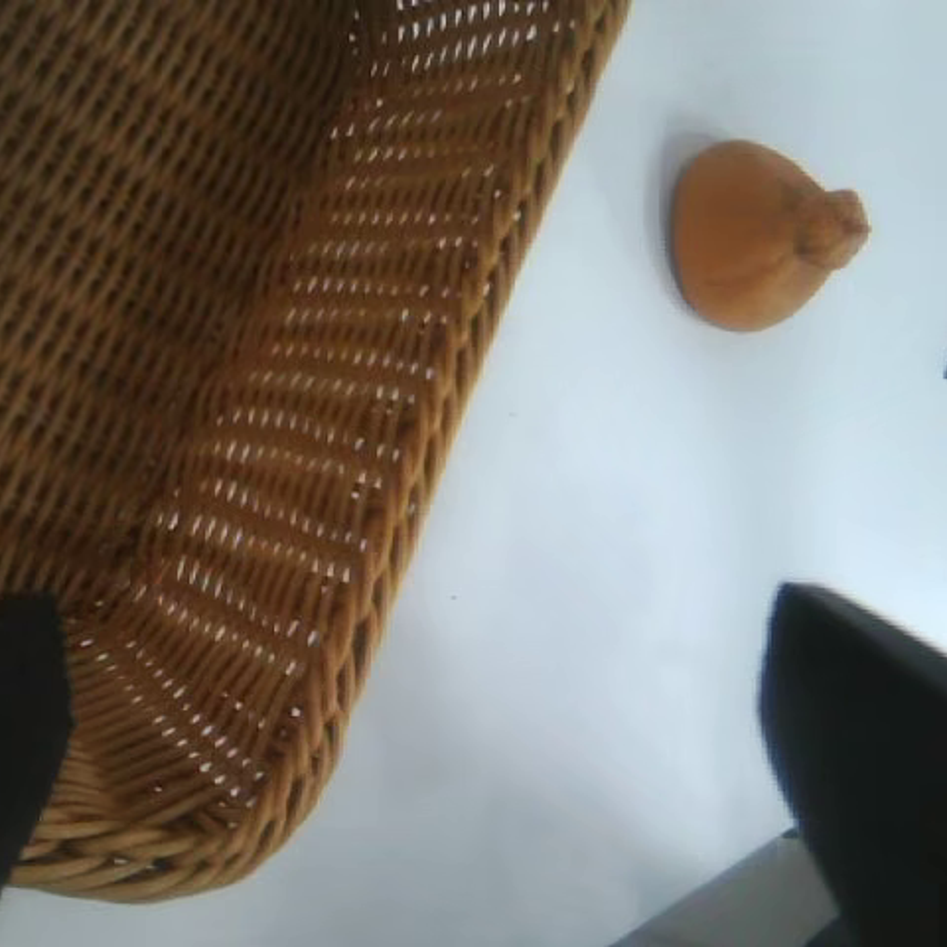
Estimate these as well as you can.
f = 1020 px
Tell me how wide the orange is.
7.5 cm
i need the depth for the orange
43.4 cm
